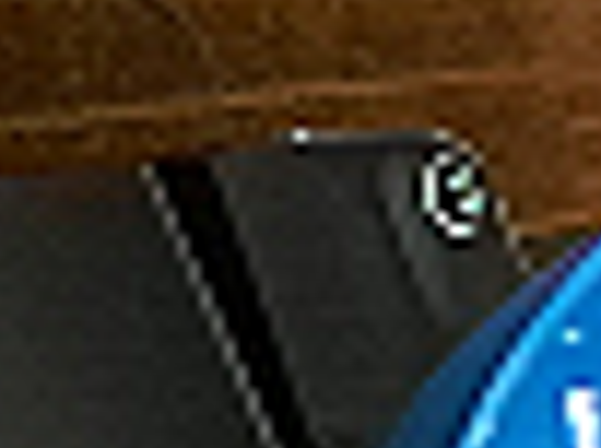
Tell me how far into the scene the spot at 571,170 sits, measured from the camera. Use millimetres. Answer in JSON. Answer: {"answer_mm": 1263}
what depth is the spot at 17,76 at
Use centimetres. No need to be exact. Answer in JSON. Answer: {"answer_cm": 89}
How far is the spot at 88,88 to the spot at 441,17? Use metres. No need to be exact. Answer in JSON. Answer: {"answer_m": 0.45}
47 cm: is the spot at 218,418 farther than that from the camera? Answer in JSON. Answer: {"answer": true}
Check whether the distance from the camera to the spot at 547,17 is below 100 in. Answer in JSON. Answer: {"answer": true}
